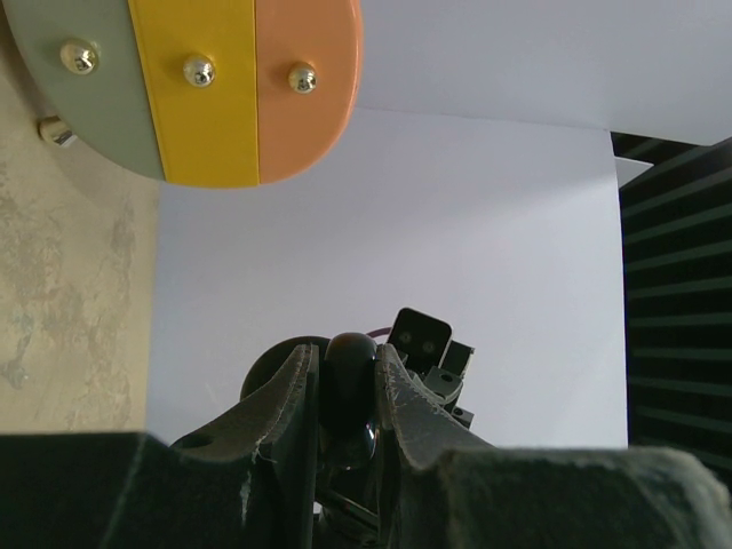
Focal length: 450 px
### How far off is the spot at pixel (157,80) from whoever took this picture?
321 mm

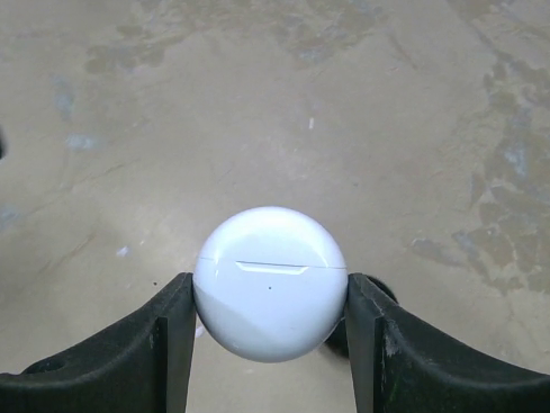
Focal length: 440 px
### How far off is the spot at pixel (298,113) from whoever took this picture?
312 mm

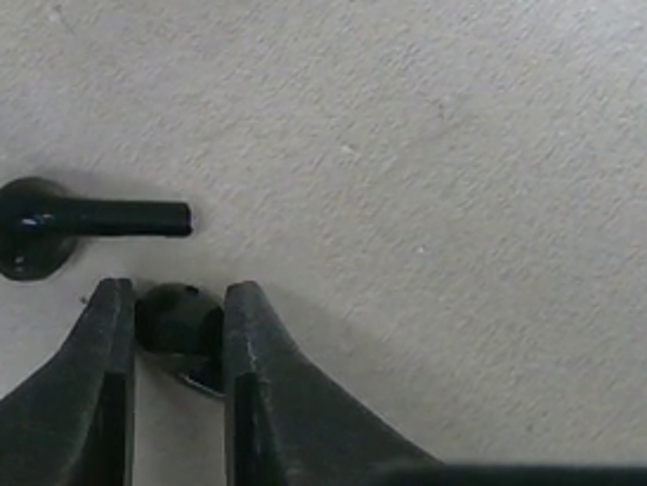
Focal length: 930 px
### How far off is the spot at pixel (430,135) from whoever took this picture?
151 mm

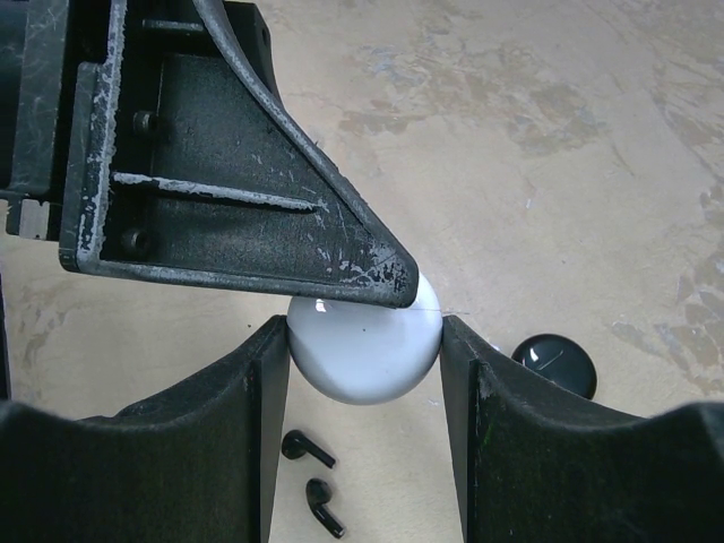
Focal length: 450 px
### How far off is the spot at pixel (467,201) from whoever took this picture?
337 mm

